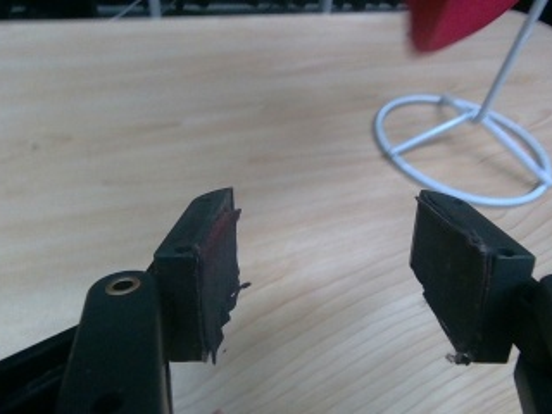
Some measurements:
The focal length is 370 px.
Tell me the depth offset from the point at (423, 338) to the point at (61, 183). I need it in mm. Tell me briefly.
by 45 mm
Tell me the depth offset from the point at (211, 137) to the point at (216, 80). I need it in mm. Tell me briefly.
by 56 mm
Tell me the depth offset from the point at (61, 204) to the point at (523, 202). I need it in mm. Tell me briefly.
by 39 mm
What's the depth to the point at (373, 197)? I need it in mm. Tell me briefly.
Approximately 238 mm.
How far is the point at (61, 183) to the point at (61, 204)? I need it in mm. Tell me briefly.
Around 17 mm.
